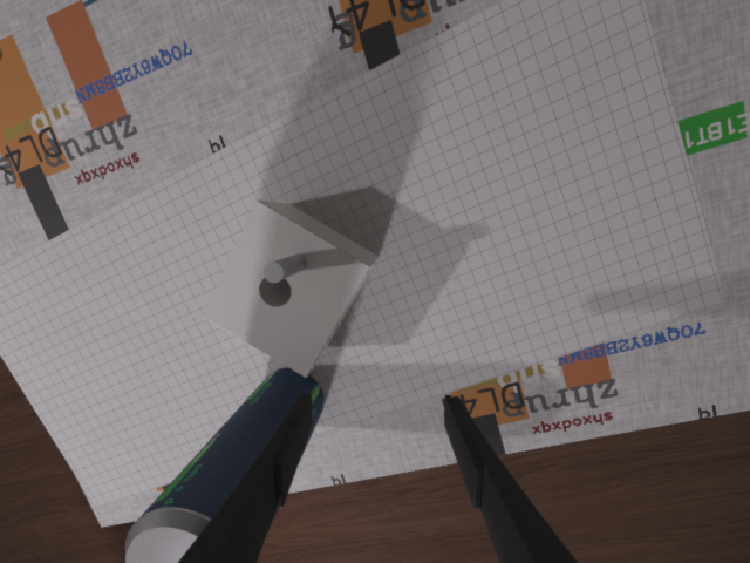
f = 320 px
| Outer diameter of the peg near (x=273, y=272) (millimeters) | 10 |
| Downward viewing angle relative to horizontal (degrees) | 77 |
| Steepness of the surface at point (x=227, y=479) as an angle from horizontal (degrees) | 90 |
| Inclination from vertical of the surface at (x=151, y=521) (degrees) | 45 |
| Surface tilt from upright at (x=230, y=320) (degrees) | 90 |
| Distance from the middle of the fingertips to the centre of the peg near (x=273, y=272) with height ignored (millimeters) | 72 |
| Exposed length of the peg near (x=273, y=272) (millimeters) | 36 |
